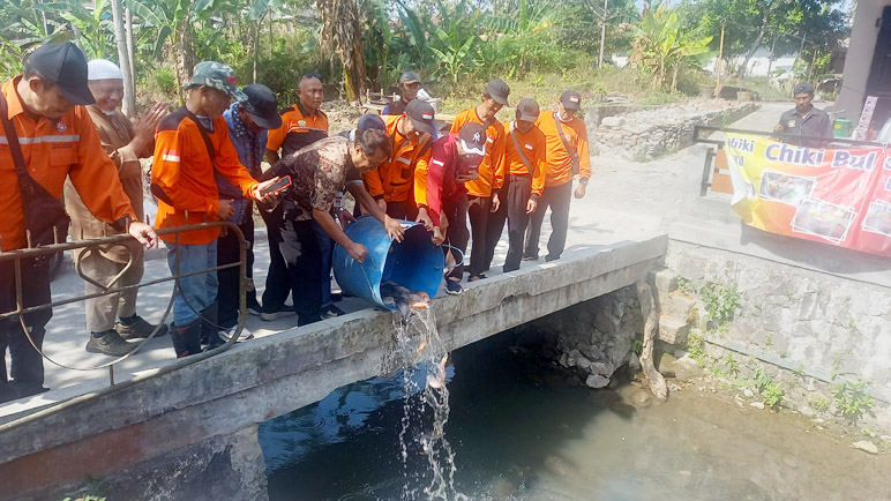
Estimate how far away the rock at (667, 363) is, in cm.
753.1
